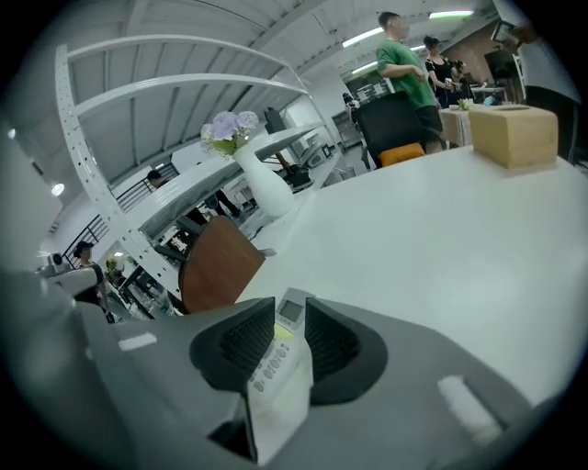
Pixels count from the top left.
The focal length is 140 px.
[request] What depth would a depth sensor at the camera report for the white remote control at 278,359? (Unit: cm) Reply in plain English.
[reply] The white remote control at 278,359 is at a depth of 9.5 centimetres.
[request] Quick one: depth of the point at 174,138? (Unit: cm) Reply in plain English.
[reply] The point at 174,138 sits 65.0 centimetres from the camera.
[request] What's farther from the viewpoint: the point at 327,207 or the point at 175,258? Reply in plain English.
[reply] Ranking the point at 327,207 and the point at 175,258 by depth, the farther comes out as the point at 327,207.
